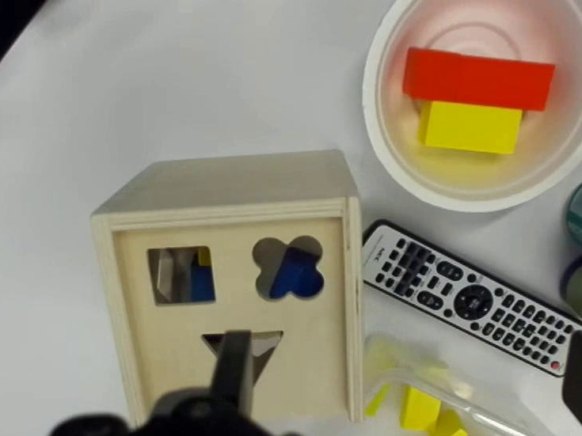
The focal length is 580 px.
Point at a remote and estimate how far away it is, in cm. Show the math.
Location: (472, 301)
Opposite edges: (453, 325), (481, 270)
Apparent span = √((481 − 453)² + (325 − 270)²) = 62 px
Physical span ≈ 5.1 cm
Distance = focal length × physical span ÷ apparent span = 580 × 5.1 ÷ 62 = 47.7 cm
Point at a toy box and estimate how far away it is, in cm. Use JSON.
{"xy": [160, 349], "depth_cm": 35.4}
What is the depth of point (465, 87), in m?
0.38
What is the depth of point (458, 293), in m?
0.46
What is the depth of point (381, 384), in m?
0.47
